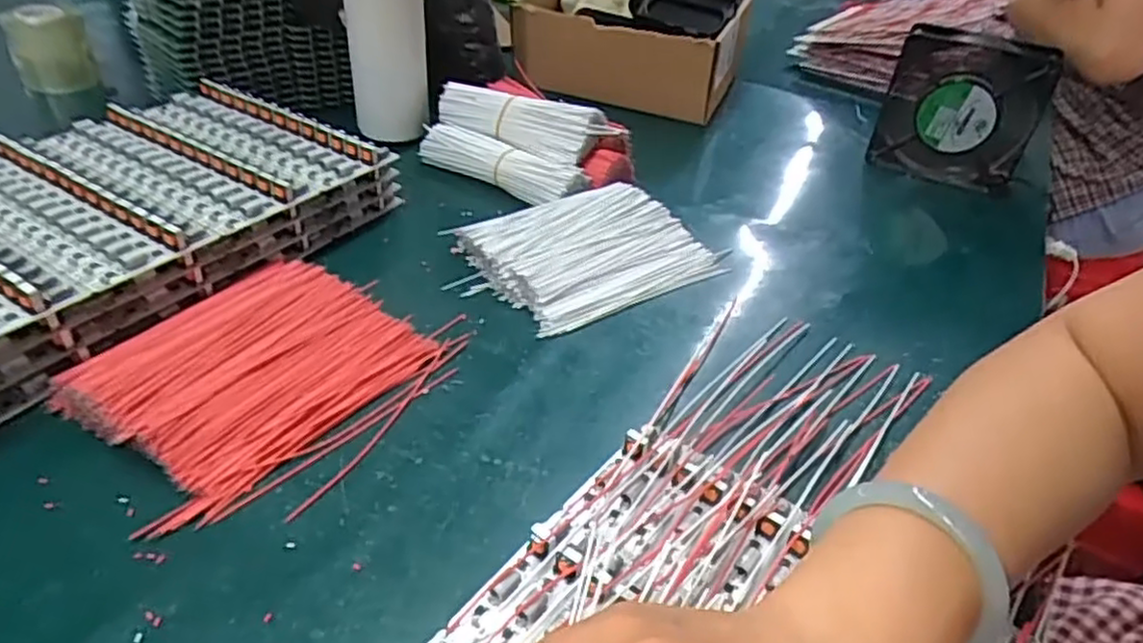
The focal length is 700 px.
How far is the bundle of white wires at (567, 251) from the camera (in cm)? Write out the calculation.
Edge pixels: (460, 295), (690, 230)
Physical span ≈ 16.8 cm
Span in pixels = √((690 − 460)² + (295 − 230)²) = 239 px
Depth = focal length × physical span / span in pixels = 700 × 16.8 / 239 = 49.2 cm
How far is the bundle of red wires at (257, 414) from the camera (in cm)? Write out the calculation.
Edge pixels: (129, 539), (445, 374)
Physical span ≈ 19.1 cm
Span in pixels = √((445 − 129)² + (539 − 374)²) = 356 px
Depth = focal length × physical span / span in pixels = 700 × 19.1 / 356 = 37.6 cm
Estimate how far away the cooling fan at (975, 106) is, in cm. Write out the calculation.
Edge pixels: (890, 80), (1038, 126)
Physical span ≈ 13.4 cm
Span in pixels = √((1038 − 890)² + (126 − 80)²) = 155 px
Depth = focal length × physical span / span in pixels = 700 × 13.4 / 155 = 60.5 cm
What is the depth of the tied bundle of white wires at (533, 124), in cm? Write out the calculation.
Edge pixels: (439, 106), (628, 139)
Physical span ≈ 16.0 cm
Span in pixels = √((628 − 439)² + (139 − 106)²) = 192 px
Depth = focal length × physical span / span in pixels = 700 × 16.0 / 192 = 58.3 cm
